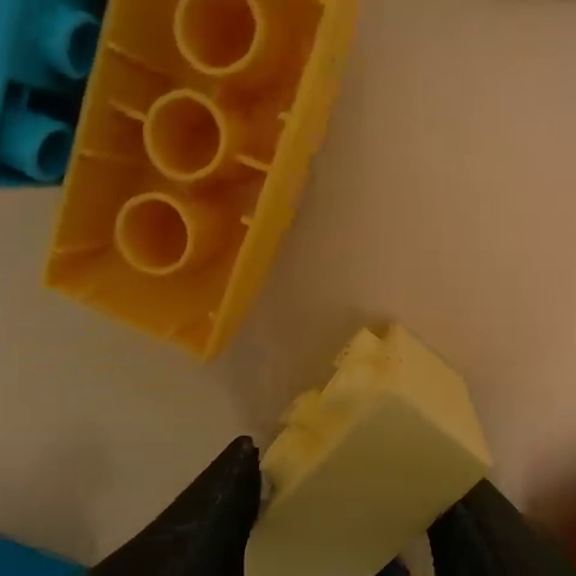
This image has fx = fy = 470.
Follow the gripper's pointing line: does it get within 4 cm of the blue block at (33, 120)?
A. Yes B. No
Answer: B. No
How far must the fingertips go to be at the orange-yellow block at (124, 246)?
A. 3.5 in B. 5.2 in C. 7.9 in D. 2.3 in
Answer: D. 2.3 in
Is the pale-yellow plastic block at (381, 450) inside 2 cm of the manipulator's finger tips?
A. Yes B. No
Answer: B. No
